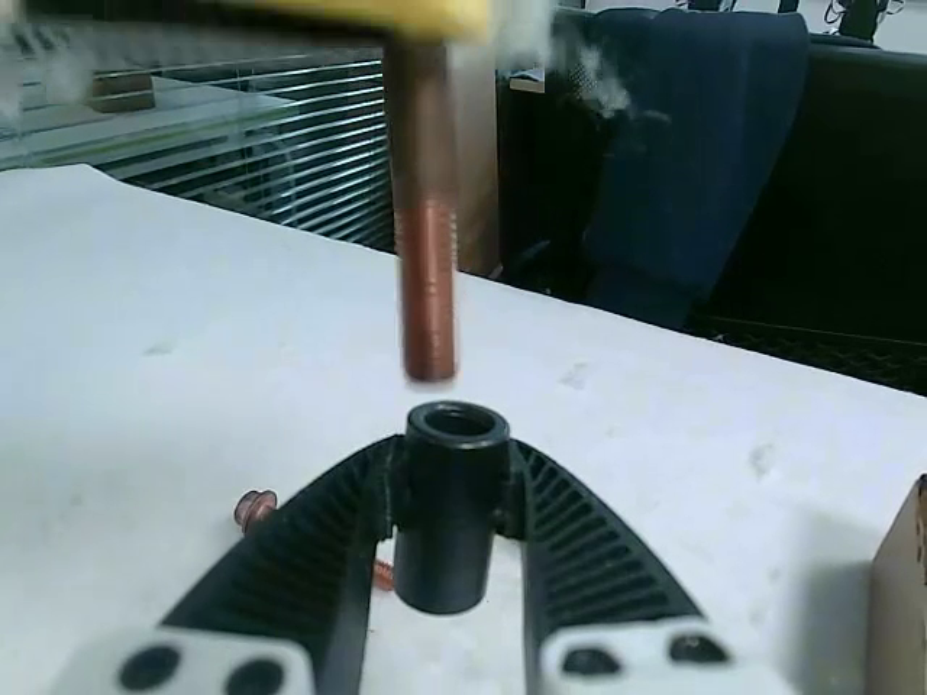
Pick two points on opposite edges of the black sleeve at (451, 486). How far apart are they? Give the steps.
Real size ≈ 4.3 cm
Edges: (438, 615), (461, 403)
Apparent size = √((461 − 438)² + (615 − 403)²) = 213 px
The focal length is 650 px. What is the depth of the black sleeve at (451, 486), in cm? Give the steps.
Distance = focal length × real size / apparent size = 650 × 4.3 / 213 = 13.1 cm
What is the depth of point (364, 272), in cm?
47.9
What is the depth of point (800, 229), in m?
0.516
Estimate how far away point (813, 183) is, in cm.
48.8
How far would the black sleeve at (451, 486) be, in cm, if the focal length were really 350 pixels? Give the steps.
Distance = focal length × real size / apparent size = 350 × 4.3 / 213 = 7.1 cm
